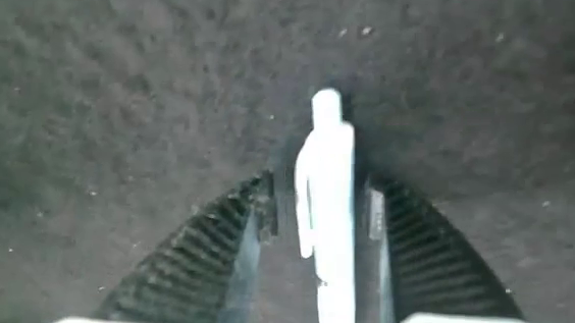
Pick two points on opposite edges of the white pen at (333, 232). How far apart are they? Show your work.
True size ~ 1.6 cm
Opposite edges: (298, 232), (354, 232)
Apparent size = 354 - 298 = 56 px
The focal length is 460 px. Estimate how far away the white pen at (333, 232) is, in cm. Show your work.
Distance = focal length * true size / apparent size = 460 * 1.6 / 56 = 13.1 cm
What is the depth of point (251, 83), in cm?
10.5
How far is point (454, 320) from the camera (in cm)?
7.8
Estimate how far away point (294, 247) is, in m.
0.148
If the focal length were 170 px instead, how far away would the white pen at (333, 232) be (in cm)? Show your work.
Distance = focal length * true size / apparent size = 170 * 1.6 / 56 = 4.9 cm
